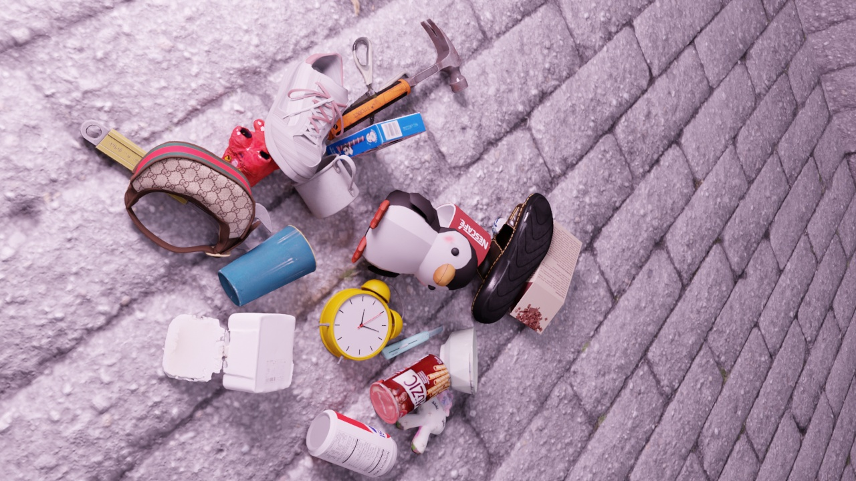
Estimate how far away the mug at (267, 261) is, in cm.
87.7
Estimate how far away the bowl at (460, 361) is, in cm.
107.8
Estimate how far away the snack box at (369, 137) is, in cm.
95.0
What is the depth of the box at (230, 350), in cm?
84.1
